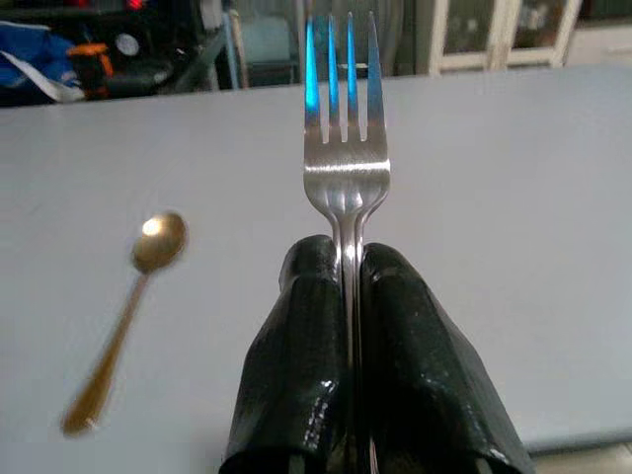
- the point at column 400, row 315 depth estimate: 6.6 cm
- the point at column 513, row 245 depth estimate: 27.3 cm
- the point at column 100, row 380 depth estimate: 20.4 cm
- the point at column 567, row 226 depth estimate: 28.7 cm
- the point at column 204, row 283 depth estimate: 26.0 cm
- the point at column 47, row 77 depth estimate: 81.7 cm
